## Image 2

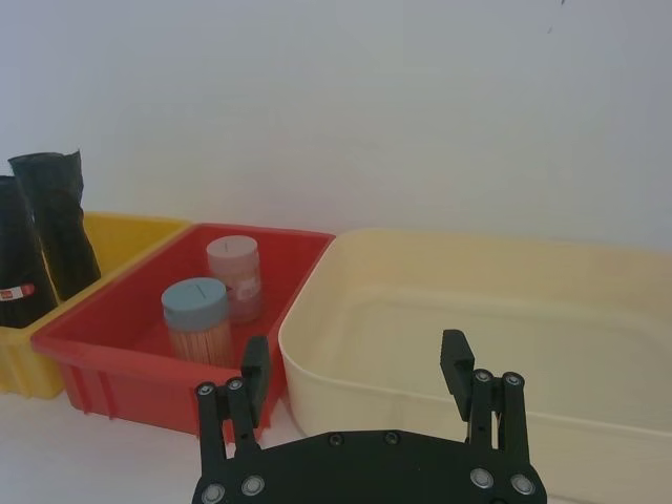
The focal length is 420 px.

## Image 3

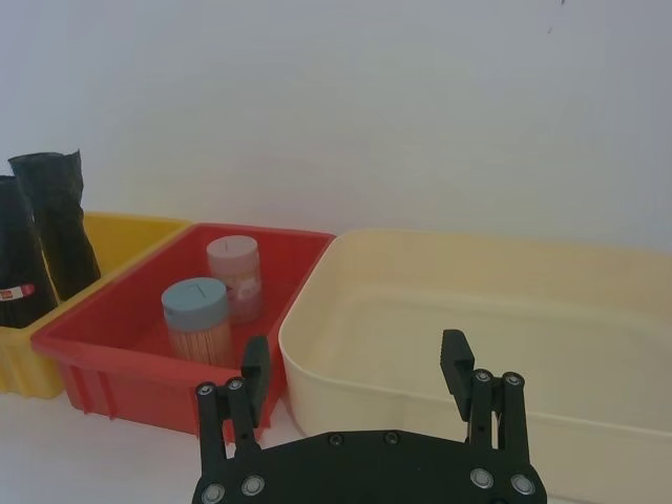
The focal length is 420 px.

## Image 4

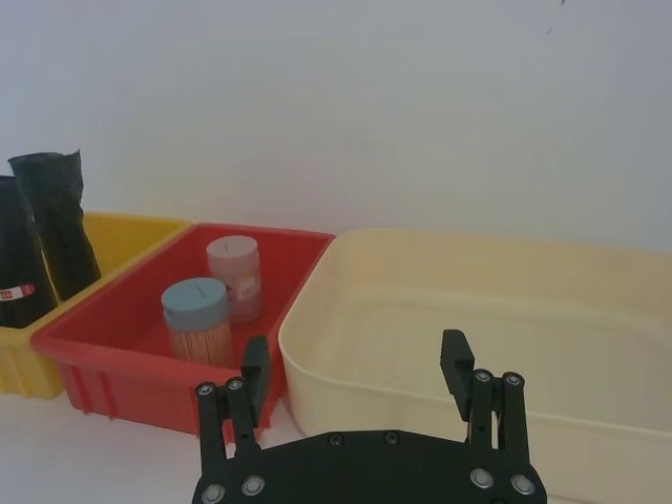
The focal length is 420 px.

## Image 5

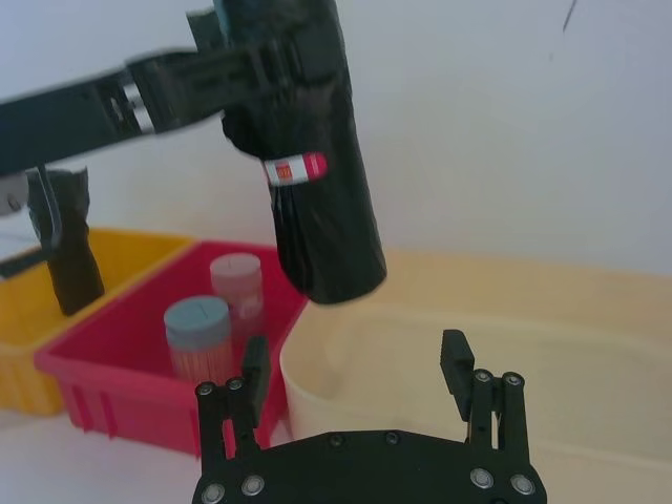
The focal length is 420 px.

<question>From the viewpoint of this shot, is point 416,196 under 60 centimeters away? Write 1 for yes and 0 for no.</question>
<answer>1</answer>
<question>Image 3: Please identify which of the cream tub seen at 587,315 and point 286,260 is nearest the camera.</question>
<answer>the cream tub seen at 587,315</answer>
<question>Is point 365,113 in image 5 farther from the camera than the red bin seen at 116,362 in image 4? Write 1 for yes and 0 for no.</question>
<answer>1</answer>
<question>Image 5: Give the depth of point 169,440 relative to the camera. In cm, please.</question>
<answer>around 29.6 centimeters</answer>
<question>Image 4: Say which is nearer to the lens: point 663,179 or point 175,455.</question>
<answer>point 175,455</answer>
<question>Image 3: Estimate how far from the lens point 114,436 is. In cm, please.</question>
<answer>around 29.9 centimeters</answer>
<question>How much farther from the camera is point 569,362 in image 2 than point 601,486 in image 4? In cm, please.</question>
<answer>11.3 centimeters</answer>
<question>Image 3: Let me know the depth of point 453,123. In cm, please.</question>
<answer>around 41.0 centimeters</answer>
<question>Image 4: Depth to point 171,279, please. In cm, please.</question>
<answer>around 42.9 centimeters</answer>
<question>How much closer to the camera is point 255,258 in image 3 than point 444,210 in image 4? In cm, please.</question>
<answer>8.8 centimeters</answer>
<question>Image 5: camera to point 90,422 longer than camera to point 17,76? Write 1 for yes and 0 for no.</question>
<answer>0</answer>
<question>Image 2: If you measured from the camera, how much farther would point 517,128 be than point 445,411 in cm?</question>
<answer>around 17.7 centimeters</answer>
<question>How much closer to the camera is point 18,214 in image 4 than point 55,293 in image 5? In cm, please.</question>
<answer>13.2 centimeters</answer>
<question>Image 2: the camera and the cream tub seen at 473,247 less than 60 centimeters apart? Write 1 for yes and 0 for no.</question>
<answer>1</answer>
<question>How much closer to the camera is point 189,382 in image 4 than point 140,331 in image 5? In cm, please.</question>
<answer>13.2 centimeters</answer>
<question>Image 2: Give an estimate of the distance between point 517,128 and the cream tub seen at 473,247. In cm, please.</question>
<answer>around 12.1 centimeters</answer>
